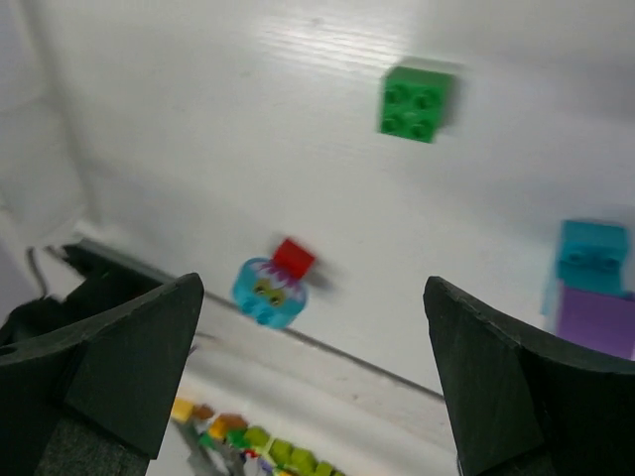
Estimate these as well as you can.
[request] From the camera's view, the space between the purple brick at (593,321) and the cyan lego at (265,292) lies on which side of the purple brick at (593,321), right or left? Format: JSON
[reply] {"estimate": "left"}
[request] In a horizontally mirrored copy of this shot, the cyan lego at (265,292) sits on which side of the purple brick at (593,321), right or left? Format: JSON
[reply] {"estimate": "right"}
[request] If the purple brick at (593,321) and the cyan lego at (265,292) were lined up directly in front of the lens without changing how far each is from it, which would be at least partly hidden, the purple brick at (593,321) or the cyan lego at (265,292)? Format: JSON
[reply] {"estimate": "the cyan lego"}
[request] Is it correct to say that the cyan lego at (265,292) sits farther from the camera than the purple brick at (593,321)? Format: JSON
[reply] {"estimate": "yes"}
